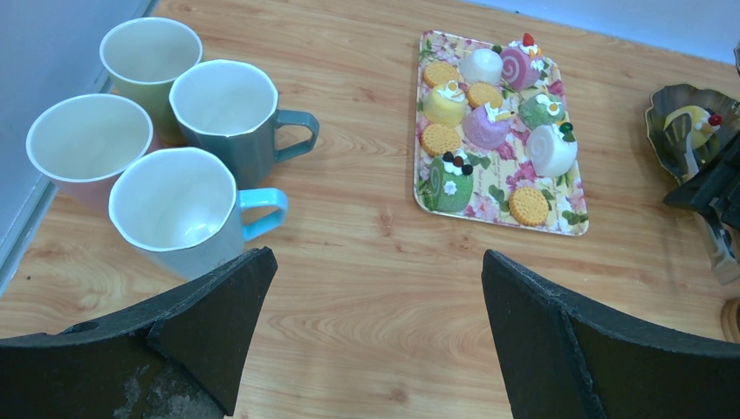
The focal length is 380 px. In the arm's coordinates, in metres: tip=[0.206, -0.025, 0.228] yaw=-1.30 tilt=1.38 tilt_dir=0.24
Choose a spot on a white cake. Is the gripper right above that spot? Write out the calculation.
White cake: at (482, 65)
Spot straight below the gripper: (333, 345)
Gap right in the image ≈ 0.177 m
Gap up in the image ≈ 0.358 m
Image right, in the arm's axes = (cos(yaw), sin(yaw)) = (cos(-1.30), sin(-1.30)) = (0.267, -0.964)
Image up, in the arm's axes = (-sin(yaw), cos(yaw)) = (0.964, 0.267)
Move = gap right × image right + gap up × image up = 0.177 × (0.267, -0.964) + 0.358 × (0.964, 0.267) = (0.392, -0.075) m
Goal = tip + move = (0.206, -0.025) + (0.392, -0.075) = (0.598, -0.100) m
Length of the move = √(0.392² + (-0.075)²) = 0.399 m
Lined up (within 0.02 m)? 0.399 ≥ 0.02, so no
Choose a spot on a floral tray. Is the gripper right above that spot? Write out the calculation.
Floral tray: at (504, 169)
Spot straight below the gripper: (333, 345)
Gap right in the image ≈ 0.199 m
Gap up in the image ≈ 0.212 m
Image right, in the arm's axes = (cos(yaw), sin(yaw)) = (cos(-1.30), sin(-1.30)) = (0.267, -0.964)
Image up, in the arm's axes = (-sin(yaw), cos(yaw)) = (0.964, 0.267)
Move = gap right × image right + gap up × image up = 0.199 × (0.267, -0.964) + 0.212 × (0.964, 0.267) = (0.258, -0.135) m
Goal = tip + move = (0.206, -0.025) + (0.258, -0.135) = (0.464, -0.160) m
Length of the move = √(0.258² + (-0.135)²) = 0.291 m
Lined up (within 0.02 m)? 0.291 ≥ 0.02, so no
